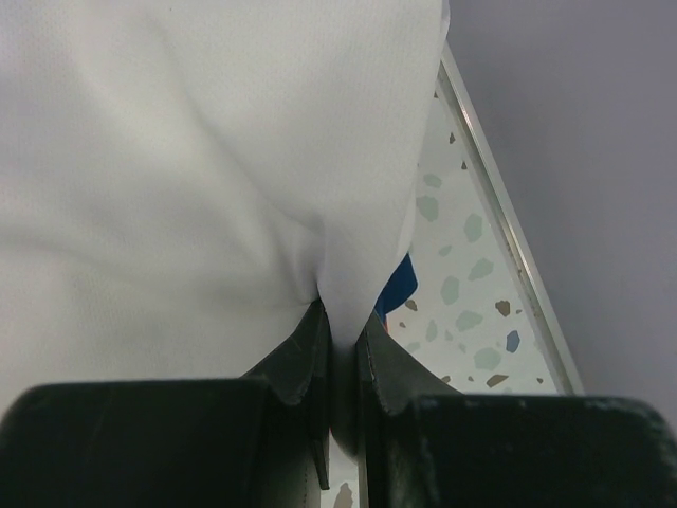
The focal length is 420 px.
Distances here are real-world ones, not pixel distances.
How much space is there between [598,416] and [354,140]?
0.116 metres

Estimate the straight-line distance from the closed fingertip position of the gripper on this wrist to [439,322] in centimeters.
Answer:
14.9

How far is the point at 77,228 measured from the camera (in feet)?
0.452

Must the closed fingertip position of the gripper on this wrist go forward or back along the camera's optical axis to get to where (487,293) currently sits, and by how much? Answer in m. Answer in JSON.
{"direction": "forward", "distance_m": 0.142}

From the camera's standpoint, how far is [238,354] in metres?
0.164

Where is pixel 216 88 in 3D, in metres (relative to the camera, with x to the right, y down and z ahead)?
(-0.040, -0.053, 0.128)

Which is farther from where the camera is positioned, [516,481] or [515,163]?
[515,163]

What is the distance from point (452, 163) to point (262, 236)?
180 mm

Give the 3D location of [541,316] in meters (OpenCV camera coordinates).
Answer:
(0.149, 0.043, 0.318)

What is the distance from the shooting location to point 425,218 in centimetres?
27.5

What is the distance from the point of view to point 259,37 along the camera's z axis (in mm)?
124

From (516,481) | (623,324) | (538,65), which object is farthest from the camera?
(623,324)

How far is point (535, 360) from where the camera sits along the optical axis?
308 millimetres

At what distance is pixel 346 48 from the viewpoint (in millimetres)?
124

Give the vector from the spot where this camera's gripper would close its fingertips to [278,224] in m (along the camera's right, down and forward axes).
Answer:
(-0.022, -0.030, -0.007)

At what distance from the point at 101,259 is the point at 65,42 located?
0.067 metres

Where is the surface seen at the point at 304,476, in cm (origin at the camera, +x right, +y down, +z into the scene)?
(-0.6, 3.3, 6.2)

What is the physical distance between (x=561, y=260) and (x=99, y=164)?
30.5cm

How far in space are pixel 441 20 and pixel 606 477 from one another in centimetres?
13.1

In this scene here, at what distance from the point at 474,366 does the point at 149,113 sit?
252mm

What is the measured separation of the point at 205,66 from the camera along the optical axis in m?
0.127

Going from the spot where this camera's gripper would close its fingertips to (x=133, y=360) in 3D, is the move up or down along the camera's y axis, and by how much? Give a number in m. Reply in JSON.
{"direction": "down", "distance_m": 0.021}

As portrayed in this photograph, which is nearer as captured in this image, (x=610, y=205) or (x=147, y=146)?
(x=147, y=146)

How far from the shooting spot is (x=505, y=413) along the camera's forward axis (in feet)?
0.104

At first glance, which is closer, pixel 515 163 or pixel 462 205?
pixel 462 205

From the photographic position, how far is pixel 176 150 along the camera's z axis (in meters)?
0.134

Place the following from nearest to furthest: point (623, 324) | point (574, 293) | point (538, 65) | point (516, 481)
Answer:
point (516, 481), point (538, 65), point (623, 324), point (574, 293)
